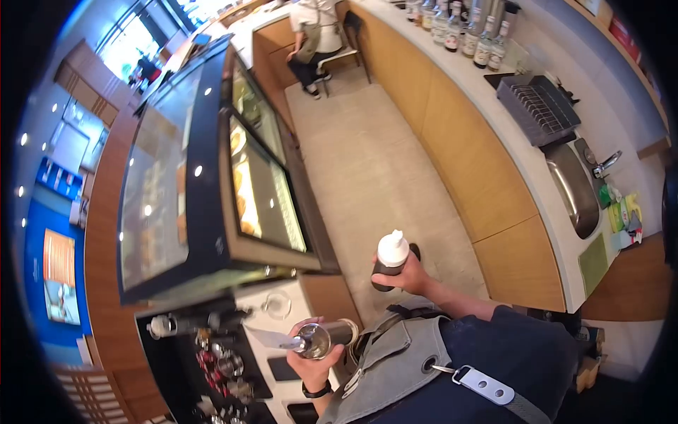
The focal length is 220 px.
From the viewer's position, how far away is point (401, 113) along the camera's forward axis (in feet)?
5.679

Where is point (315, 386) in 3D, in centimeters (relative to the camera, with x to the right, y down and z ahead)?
(-6.3, 33.6, 32.1)

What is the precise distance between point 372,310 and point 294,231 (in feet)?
2.673

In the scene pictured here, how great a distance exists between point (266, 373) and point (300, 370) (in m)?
0.367

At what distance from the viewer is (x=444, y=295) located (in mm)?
400

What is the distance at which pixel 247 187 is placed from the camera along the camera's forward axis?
865 mm

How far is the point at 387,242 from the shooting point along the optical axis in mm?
356

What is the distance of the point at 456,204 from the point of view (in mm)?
1359

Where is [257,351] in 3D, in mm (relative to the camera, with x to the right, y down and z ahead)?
(-296, 454, 564)

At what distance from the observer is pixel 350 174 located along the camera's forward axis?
1.643 m

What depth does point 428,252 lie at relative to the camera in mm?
1395

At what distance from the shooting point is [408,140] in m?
1.645

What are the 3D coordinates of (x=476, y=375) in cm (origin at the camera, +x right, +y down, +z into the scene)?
(13.4, 16.8, 14.8)

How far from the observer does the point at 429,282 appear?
41.3 centimetres
